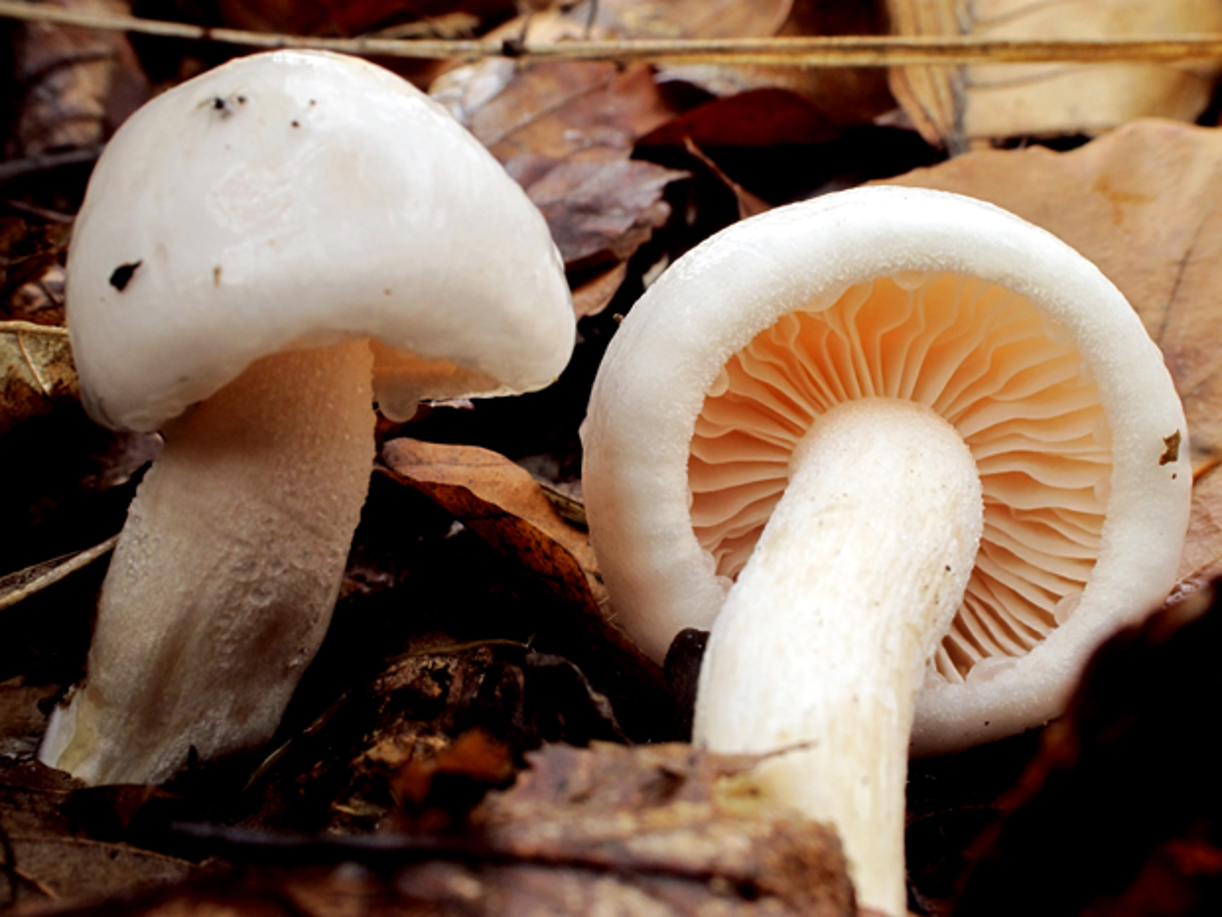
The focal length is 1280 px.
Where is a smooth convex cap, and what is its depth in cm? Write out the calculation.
Position in the image: (921, 348)
Edges: (608, 359), (1187, 501)
Apparent size = sqrt((1187 - 608)^2 + (501 - 359)^2) = 596 px
Real size ≈ 5.6 cm
Depth = focal length * real size / apparent size = 1280 * 5.6 / 596 = 12.0 cm
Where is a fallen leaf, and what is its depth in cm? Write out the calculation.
Position in the image: (525, 539)
Edges: (405, 438), (665, 683)
Apparent size = sqrt((665 - 405)^2 + (683 - 438)^2) = 357 px
Real size ≈ 3.7 cm
Depth = focal length * real size / apparent size = 1280 * 3.7 / 357 = 13.3 cm
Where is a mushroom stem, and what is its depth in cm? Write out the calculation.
Position in the image: (225, 572)
Edges: (115, 781), (343, 344)
Apparent size = sqrt((343 - 115)^2 + (781 - 344)^2) = 493 px
Real size ≈ 4.4 cm
Depth = focal length * real size / apparent size = 1280 * 4.4 / 493 = 11.4 cm
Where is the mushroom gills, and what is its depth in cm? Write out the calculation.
Position in the image: (964, 387)
Edges: (728, 363), (1106, 505)
Apparent size = sqrt((1106 - 728)^2 + (505 - 363)^2) = 404 px
Real size ≈ 4.1 cm
Depth = focal length * real size / apparent size = 1280 * 4.1 / 404 = 13.0 cm
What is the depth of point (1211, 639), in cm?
8.0
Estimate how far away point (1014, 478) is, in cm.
13.5
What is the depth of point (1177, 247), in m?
0.154
